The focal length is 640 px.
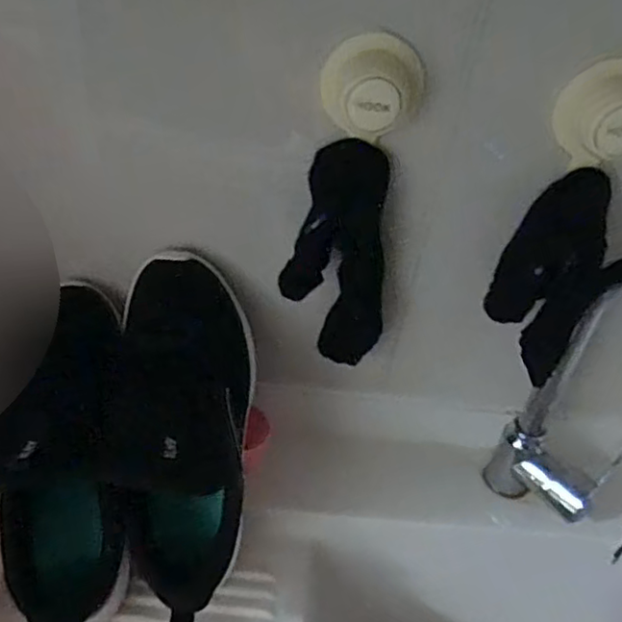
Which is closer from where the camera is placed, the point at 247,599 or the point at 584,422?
the point at 247,599

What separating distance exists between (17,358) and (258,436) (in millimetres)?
256

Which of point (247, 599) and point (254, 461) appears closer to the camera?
point (247, 599)

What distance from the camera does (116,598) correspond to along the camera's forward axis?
50.1cm

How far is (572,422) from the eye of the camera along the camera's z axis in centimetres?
68.1

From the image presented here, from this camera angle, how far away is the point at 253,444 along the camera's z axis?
0.59 m

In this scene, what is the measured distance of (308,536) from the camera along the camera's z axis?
1.983ft

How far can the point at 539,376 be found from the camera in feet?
1.76

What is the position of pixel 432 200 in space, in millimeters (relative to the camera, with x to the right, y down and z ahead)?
(94, -86, 502)

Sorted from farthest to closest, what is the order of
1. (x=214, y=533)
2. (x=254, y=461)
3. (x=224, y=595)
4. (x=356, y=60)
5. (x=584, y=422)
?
(x=584, y=422)
(x=254, y=461)
(x=224, y=595)
(x=214, y=533)
(x=356, y=60)

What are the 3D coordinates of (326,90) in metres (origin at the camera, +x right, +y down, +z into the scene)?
(0.010, -0.150, 0.443)

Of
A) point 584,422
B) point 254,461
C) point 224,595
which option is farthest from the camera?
point 584,422

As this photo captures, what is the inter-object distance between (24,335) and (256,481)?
277 millimetres

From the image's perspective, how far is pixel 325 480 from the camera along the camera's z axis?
2.007 ft

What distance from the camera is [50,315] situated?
645 mm

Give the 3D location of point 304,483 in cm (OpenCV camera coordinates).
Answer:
(-0.7, 16.5, 60.6)

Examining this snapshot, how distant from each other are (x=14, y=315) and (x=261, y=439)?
0.28 m

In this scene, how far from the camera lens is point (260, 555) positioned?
1.917 feet

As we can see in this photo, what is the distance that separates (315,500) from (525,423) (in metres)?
0.21

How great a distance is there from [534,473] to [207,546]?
312 millimetres

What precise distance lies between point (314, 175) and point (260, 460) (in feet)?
0.90

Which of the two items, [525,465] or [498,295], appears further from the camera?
[525,465]

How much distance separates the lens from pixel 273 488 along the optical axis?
597mm
